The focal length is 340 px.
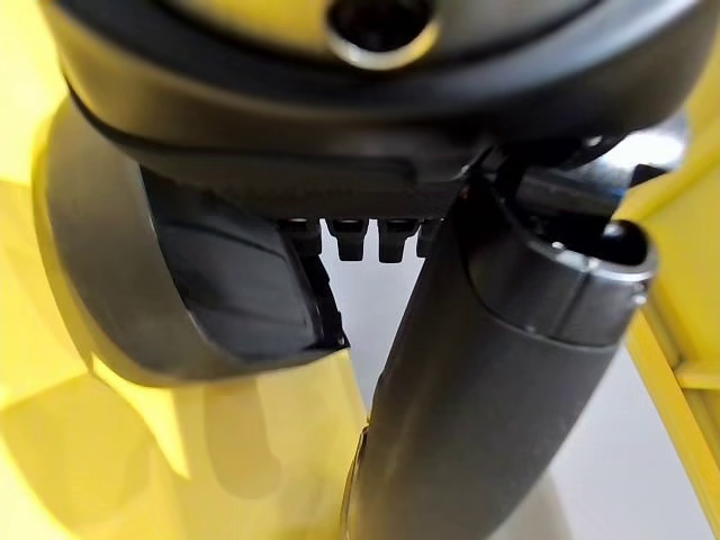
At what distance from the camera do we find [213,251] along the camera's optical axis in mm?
178

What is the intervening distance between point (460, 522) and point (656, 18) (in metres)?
0.100

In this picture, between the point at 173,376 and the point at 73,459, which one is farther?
the point at 173,376

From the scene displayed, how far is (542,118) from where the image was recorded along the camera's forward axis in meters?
0.044

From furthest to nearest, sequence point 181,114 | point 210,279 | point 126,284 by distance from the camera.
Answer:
point 210,279 > point 126,284 > point 181,114

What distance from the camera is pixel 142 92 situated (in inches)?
1.74

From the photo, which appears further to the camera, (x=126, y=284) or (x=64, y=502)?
(x=126, y=284)

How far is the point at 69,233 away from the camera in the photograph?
11.4cm

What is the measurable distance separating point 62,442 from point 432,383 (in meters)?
0.113

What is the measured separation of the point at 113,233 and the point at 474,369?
132 mm

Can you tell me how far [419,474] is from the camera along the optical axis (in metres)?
0.077

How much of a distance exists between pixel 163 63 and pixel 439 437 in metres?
0.077

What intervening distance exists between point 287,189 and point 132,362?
4.30 inches

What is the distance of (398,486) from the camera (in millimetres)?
82

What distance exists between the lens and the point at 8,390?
92 millimetres

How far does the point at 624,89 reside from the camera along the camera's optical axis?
4.2cm

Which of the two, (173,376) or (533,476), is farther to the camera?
(173,376)

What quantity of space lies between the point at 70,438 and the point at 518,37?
0.482 ft

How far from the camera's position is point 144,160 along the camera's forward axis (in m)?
0.055

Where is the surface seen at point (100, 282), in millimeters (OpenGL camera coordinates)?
(-96, 0, -118)

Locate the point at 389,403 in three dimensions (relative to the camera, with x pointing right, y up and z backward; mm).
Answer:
(3, -28, -79)

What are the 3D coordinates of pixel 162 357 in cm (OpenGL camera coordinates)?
(-8.2, -2.9, -13.0)

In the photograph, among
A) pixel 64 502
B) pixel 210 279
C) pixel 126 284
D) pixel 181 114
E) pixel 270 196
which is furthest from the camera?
pixel 210 279
